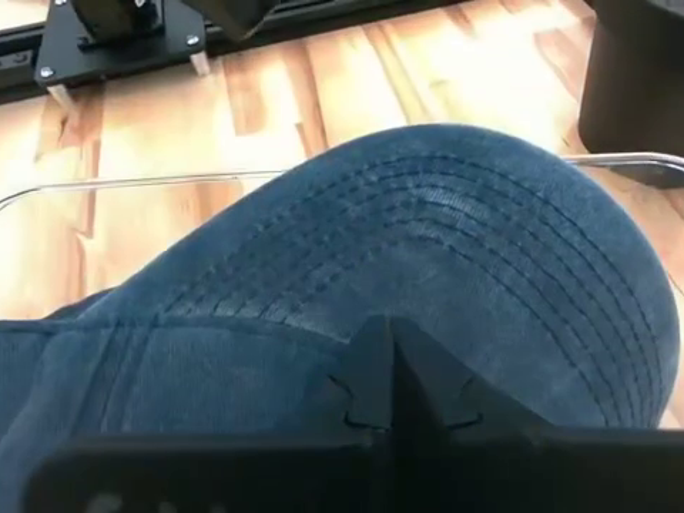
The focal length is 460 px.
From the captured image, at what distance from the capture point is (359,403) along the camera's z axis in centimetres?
6.5

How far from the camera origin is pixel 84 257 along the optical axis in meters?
0.239

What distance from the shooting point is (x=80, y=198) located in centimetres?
26.1

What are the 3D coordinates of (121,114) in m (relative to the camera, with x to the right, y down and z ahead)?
(-0.139, -0.090, 0.294)

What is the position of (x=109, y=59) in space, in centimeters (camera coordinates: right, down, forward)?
(-15.0, -12.7, 29.9)

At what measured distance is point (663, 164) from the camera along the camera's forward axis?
22.7 centimetres

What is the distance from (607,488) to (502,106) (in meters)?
0.253

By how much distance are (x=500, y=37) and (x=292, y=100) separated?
13.5 centimetres

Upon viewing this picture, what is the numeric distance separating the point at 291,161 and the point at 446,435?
21.3cm

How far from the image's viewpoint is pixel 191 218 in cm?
24.5

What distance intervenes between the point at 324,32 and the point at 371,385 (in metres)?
0.301

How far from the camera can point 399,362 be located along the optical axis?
83 mm

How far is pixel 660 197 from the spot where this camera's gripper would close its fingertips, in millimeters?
190

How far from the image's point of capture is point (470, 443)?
2.20 inches

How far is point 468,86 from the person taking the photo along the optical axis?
0.879ft

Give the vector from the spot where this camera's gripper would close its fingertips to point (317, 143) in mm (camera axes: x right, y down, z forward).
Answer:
(-26, -83, 154)

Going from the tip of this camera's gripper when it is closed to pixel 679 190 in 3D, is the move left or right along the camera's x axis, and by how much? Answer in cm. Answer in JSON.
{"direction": "right", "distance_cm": 15.4}

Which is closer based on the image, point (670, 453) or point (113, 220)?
point (670, 453)

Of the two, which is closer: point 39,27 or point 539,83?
point 539,83

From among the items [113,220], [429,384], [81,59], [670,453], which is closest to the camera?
[670,453]

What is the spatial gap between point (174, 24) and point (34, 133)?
4.48 inches

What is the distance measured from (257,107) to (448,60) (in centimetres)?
12.0

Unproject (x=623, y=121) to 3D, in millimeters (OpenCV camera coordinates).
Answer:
(142, -68, 230)

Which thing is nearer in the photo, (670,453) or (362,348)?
(670,453)

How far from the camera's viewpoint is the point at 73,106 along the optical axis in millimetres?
304

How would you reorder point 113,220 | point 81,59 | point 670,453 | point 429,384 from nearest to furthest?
1. point 670,453
2. point 429,384
3. point 113,220
4. point 81,59

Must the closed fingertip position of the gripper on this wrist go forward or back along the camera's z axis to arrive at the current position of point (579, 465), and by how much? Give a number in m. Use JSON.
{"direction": "back", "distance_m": 0.074}
